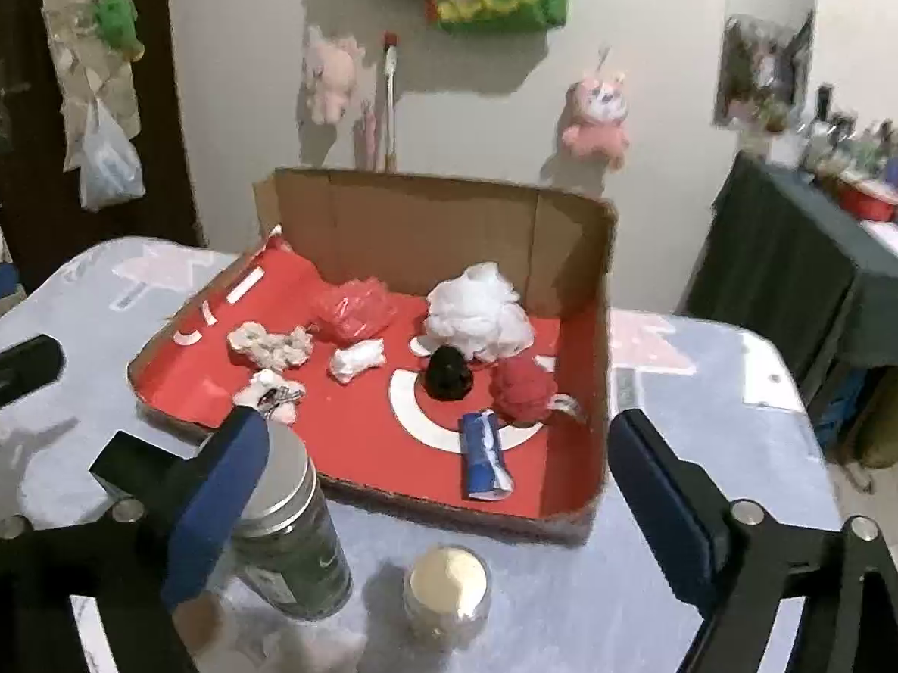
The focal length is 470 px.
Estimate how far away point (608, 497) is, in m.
0.295
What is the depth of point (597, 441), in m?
0.276
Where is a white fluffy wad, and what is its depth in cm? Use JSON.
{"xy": [478, 317], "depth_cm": 39.6}
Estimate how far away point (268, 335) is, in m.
0.419
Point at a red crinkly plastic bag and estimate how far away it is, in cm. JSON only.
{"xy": [352, 310], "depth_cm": 42.0}
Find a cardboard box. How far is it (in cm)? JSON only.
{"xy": [406, 232], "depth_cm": 47.5}
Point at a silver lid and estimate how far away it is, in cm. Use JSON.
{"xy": [285, 488], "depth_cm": 17.1}
